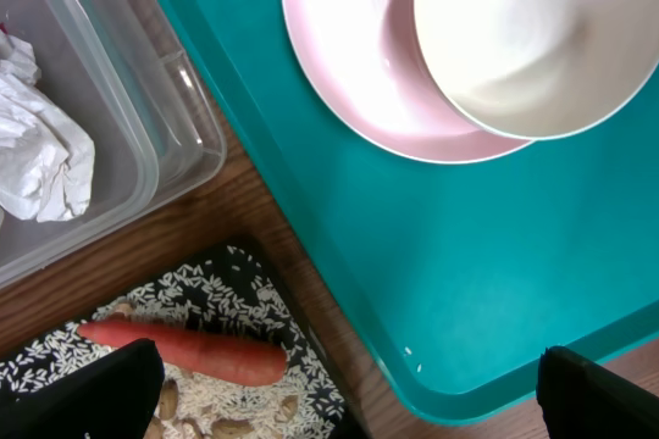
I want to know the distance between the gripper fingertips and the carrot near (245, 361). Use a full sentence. The straight-line distance between the gripper tips and the carrot near (245, 361) is 172 millimetres.
